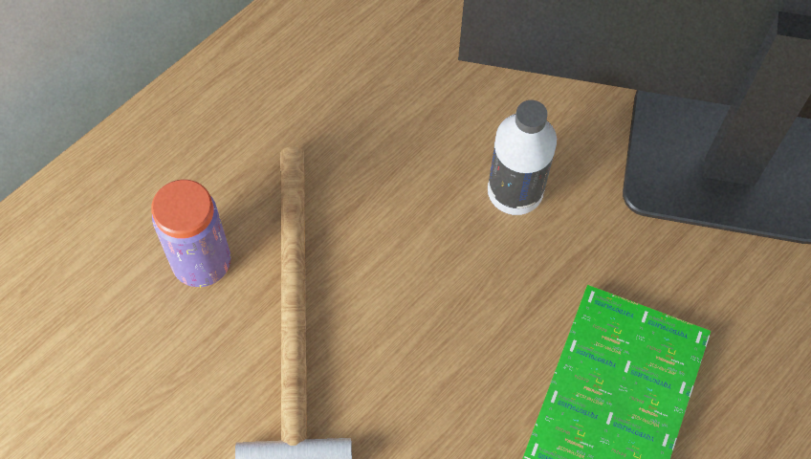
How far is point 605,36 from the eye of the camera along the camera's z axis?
114.1 centimetres

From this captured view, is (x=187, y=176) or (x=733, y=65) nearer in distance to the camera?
(x=733, y=65)

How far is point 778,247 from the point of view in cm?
126.8

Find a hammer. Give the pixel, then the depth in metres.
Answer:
(294,333), 1.194 metres

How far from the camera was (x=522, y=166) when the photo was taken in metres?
1.182

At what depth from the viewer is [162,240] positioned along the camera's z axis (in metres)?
1.151

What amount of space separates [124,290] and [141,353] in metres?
0.072

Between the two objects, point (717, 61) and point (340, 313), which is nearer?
point (717, 61)

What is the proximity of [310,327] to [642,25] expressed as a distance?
0.442m

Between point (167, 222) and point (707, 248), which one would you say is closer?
point (167, 222)

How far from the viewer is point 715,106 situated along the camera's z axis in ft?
4.357

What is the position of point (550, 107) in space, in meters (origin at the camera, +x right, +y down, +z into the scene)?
(0.161, -0.136, 1.336)

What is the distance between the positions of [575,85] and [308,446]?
1.662ft

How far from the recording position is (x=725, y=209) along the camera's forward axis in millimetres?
1275

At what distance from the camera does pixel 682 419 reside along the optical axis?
1176 mm

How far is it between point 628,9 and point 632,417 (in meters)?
0.393

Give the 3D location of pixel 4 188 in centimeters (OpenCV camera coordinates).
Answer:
(-47.0, -4.8, 141.0)

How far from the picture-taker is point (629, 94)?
1.345m
